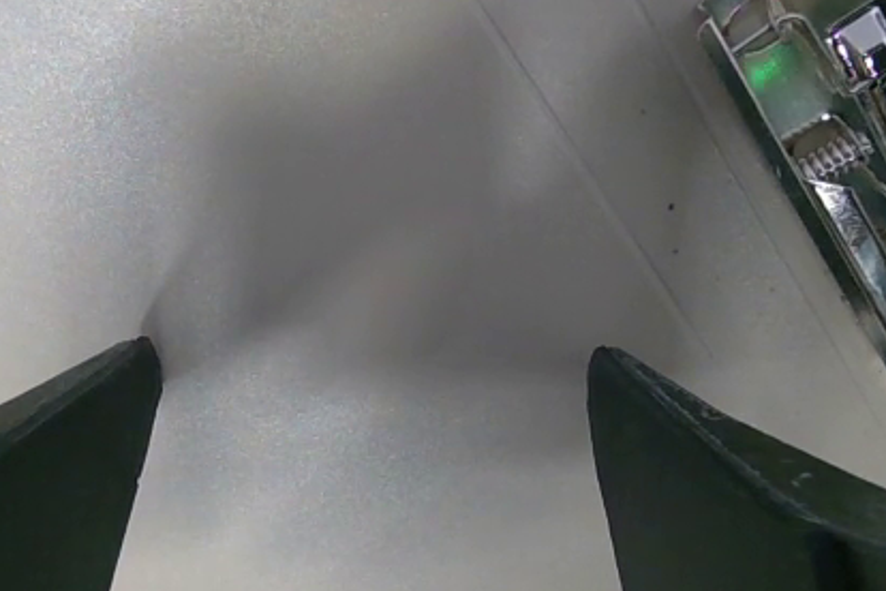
### Find the left/right offset of the metal clip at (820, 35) relative to the tips of the gripper. Answer in mm. Reply in plain English.
For the fingers to line up with the metal clip, the hand should shift 73 mm right.

### Along the direction of approach, how far does the metal clip lie ahead of the tips, in mm? Reply in plain English.
In the gripper's forward direction, the gap from the tips to the metal clip measures 33 mm.

